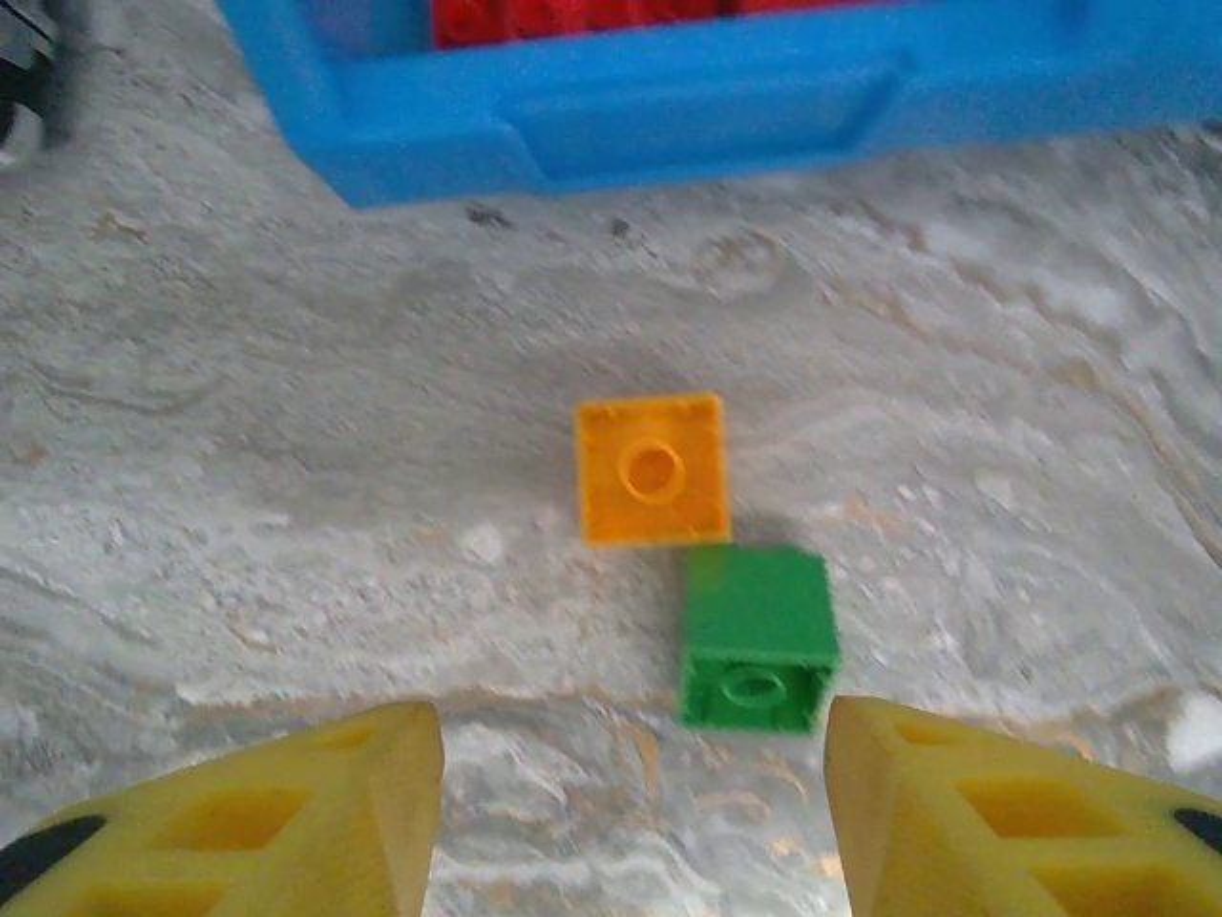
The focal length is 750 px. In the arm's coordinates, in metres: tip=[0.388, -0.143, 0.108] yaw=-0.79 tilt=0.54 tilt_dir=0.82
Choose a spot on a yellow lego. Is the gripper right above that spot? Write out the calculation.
Yellow lego: pixel (652, 453)
Where the gripper would land: (640, 640)
Gap right in the image ≈ 0.003 m
Gap up in the image ≈ 0.043 m
Image right, in the arm's axes = (cos(yaw), sin(yaw)) = (cos(-0.79), sin(-0.79)) = (0.704, -0.710)
Image up, in the arm's axes = (-sin(yaw), cos(yaw)) = (0.710, 0.704)
Move = gap right × image right + gap up × image up = 0.003 × (0.704, -0.710) + 0.043 × (0.710, 0.704) = (0.033, 0.028) m
Goal = tip + move = (0.388, -0.143) + (0.033, 0.028) = (0.421, -0.115) m
Distance to move = √(0.033² + 0.028²) = 0.043 m
Lined up (within 0.02 m)? 0.043 ≥ 0.02, so no
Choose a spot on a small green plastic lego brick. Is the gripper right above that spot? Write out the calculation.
Small green plastic lego brick: pixel (760, 648)
Where the gripper would land: (640, 640)
Gap right in the image ≈ 0.025 m
Gap up in the image ≈ 0.003 m
Image right, in the arm's axes = (cos(yaw), sin(yaw)) = (cos(-0.79), sin(-0.79)) = (0.704, -0.710)
Image up, in the arm's axes = (-sin(yaw), cos(yaw)) = (0.710, 0.704)
Move = gap right × image right + gap up × image up = 0.025 × (0.704, -0.710) + 0.003 × (0.710, 0.704) = (0.020, -0.016) m
Goal = tip + move = (0.388, -0.143) + (0.020, -0.016) = (0.408, -0.159) m
Distance to move = √(0.020² + (-0.016)²) = 0.026 m
Lined up (within 0.02 m)? 0.026 ≥ 0.02, so no
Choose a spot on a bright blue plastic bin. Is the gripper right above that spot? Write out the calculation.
Bright blue plastic bin: pixel (401, 123)
Where the gripper would land: (640, 640)
Gap right in the image ≈ -0.041 m
Gap up in the image ≈ 0.098 m
Image right, in the arm's axes = (cos(yaw), sin(yaw)) = (cos(-0.79), sin(-0.79)) = (0.704, -0.710)
Image up, in the arm's axes = (-sin(yaw), cos(yaw)) = (0.710, 0.704)
Move = gap right × image right + gap up × image up = -0.041 × (0.704, -0.710) + 0.098 × (0.710, 0.704) = (0.041, 0.098) m
Goal = tip + move = (0.388, -0.143) + (0.041, 0.098) = (0.429, -0.045) m
Distance to move = √(0.041² + 0.098²) = 0.106 m
Lined up (within 0.02 m)? 0.106 ≥ 0.02, so no
